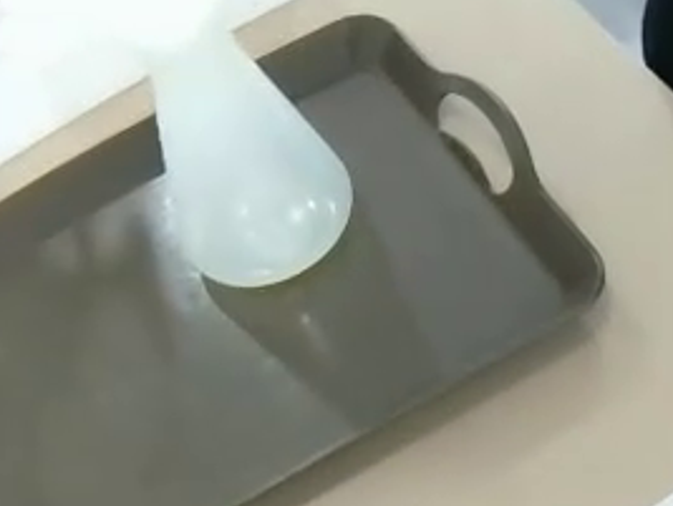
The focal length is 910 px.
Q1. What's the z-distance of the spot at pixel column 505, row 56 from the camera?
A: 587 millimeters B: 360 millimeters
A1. A: 587 millimeters

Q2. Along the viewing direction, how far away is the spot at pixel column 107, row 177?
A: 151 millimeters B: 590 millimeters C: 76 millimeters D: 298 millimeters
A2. B: 590 millimeters

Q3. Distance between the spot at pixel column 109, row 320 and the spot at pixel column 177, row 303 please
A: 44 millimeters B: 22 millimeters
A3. A: 44 millimeters

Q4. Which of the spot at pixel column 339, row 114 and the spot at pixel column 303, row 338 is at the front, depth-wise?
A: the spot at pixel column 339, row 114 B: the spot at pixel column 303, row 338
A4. B: the spot at pixel column 303, row 338

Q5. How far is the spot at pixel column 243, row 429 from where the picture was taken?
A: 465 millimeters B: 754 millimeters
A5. A: 465 millimeters

